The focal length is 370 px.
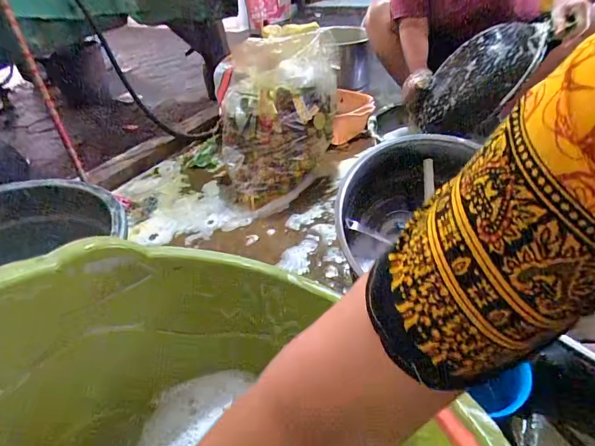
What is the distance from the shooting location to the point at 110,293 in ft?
1.431

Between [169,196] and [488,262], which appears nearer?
[488,262]

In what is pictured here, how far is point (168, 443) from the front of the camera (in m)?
0.448

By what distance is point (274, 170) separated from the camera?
1047 mm

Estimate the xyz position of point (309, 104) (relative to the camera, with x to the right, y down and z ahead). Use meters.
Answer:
(0.034, -0.332, 1.024)

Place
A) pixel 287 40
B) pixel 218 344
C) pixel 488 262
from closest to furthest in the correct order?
pixel 488 262
pixel 218 344
pixel 287 40

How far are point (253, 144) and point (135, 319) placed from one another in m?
0.681

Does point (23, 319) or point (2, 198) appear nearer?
point (23, 319)

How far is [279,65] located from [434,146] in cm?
52.0

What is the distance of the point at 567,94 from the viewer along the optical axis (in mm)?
151

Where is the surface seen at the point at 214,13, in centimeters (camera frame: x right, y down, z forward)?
(-35.2, -89.4, 156.0)

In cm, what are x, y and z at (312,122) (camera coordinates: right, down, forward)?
(4.4, -28.9, 105.7)

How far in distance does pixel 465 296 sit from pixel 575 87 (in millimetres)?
100

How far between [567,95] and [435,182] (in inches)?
26.57

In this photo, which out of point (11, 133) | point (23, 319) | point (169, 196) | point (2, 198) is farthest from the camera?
point (11, 133)

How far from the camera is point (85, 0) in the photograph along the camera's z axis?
118.9cm

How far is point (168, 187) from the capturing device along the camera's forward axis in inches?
47.73

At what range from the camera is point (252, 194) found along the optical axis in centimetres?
103.8

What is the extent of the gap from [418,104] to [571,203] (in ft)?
3.197

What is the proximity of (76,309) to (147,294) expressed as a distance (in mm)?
77

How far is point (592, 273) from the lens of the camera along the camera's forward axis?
154 mm

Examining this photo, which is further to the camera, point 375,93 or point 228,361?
point 375,93

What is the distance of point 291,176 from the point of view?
1.068m
